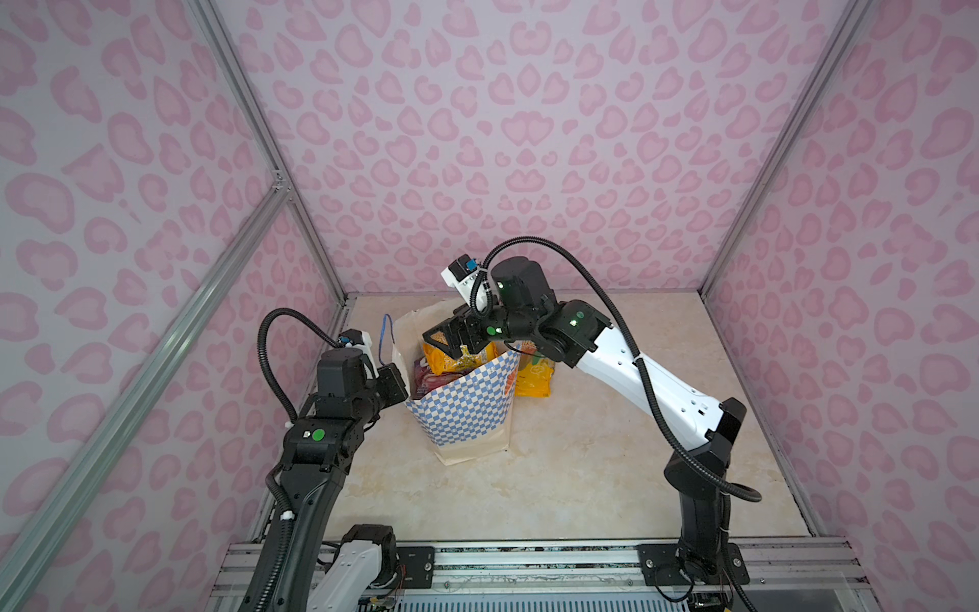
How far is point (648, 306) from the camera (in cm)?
120.6
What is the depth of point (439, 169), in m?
0.949
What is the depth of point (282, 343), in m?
0.970
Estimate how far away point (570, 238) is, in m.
1.114
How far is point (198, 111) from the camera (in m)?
0.704
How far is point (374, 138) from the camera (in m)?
0.895
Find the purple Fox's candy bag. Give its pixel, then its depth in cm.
(424, 381), 86.9 cm
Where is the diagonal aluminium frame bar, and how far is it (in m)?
(121, 419), 0.525 m
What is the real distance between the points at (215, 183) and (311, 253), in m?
0.349
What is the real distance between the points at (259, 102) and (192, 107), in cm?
16.4
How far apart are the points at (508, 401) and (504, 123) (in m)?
0.632
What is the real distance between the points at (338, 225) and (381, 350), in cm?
55.6
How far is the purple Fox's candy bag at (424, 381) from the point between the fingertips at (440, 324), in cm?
24.0
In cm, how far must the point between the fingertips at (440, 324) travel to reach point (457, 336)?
9.5
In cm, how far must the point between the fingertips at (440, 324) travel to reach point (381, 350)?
11.7
